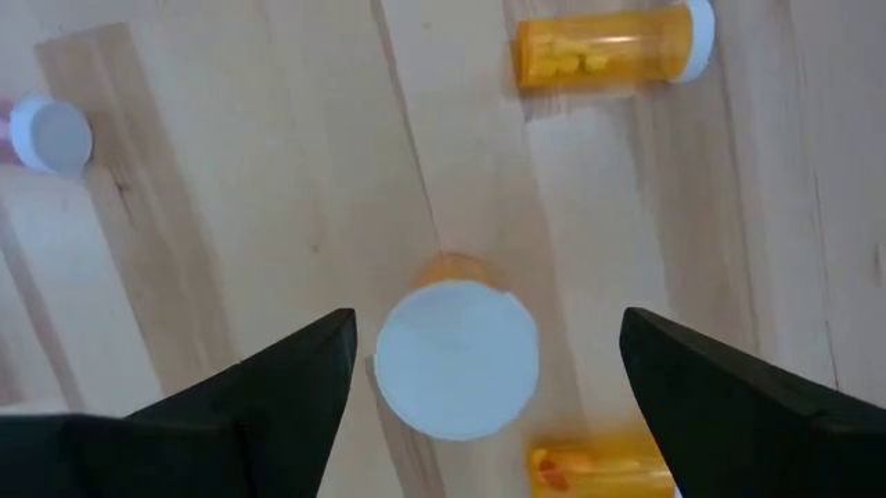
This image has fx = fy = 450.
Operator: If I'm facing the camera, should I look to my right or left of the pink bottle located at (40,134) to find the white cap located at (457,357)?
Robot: left
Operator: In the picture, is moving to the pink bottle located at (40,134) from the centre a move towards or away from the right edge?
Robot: away from
